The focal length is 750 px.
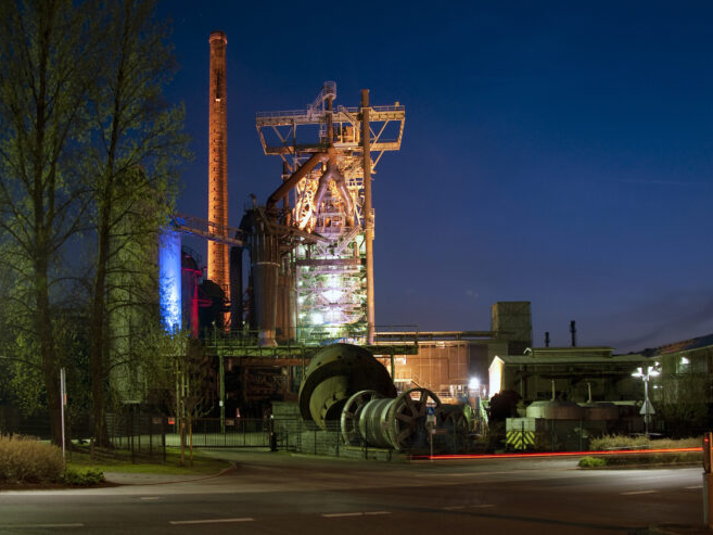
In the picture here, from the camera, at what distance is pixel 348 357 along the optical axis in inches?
1561

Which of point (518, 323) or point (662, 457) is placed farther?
point (518, 323)

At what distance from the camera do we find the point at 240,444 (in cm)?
4227

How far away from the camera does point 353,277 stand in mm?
71812

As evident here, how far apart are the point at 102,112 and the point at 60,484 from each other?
13516mm

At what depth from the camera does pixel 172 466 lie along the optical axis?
26.2 m

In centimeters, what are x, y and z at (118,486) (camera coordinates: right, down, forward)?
(-603, 556, 1909)

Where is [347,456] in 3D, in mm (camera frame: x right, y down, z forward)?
(-390, 8462, 33779)

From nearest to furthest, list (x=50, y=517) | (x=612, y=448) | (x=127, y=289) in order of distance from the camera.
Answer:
(x=50, y=517) → (x=127, y=289) → (x=612, y=448)

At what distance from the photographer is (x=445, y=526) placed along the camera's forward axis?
12252 millimetres

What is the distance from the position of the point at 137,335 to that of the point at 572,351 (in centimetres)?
4414

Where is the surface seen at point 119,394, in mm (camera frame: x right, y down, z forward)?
(-10142, 5443, 32247)

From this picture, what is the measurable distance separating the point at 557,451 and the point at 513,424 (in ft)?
9.54

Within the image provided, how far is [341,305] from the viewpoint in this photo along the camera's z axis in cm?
7105

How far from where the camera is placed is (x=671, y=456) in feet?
88.9

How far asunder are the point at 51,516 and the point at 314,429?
86.6 ft

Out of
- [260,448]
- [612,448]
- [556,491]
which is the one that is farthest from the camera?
[260,448]

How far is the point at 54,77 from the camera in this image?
988 inches

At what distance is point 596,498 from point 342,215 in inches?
2265

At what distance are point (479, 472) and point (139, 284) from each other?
13.1 m

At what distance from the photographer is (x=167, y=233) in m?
58.6

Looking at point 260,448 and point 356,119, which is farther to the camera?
point 356,119

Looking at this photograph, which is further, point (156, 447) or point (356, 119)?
point (356, 119)
